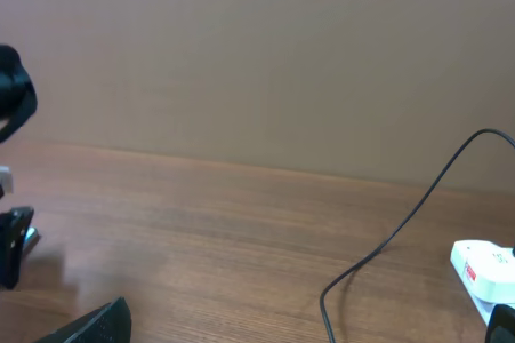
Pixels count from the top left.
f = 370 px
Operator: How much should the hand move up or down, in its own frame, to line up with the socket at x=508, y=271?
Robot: Shift 5.3 in down.
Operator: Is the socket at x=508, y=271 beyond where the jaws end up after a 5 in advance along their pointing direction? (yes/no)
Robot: yes
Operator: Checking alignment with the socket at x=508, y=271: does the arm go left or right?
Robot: I'd say right.
